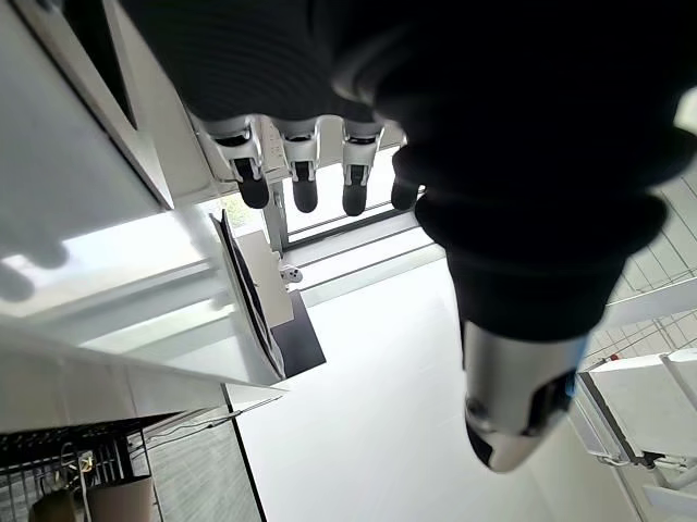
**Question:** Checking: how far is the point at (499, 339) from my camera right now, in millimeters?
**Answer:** 67 mm.

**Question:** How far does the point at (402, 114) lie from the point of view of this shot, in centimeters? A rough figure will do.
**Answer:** 6 cm.

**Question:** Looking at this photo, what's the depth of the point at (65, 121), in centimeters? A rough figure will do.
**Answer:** 10 cm.

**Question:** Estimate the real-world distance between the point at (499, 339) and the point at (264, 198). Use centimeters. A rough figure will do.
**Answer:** 15 cm.

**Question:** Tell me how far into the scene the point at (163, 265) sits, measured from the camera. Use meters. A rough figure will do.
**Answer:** 0.15 m.

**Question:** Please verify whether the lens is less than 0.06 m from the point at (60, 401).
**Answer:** No.

